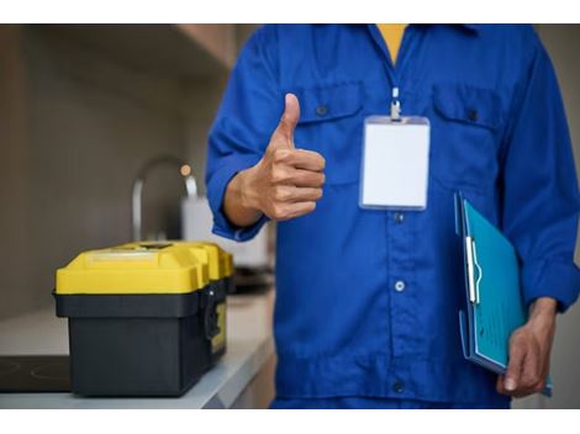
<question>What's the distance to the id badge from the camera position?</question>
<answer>Roughly 5.8 feet</answer>
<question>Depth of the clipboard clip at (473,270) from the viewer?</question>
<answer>Roughly 5.8 feet</answer>
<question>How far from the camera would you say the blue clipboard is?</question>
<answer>Roughly 5.9 feet</answer>
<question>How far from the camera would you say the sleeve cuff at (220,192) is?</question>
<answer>Roughly 6.2 feet</answer>
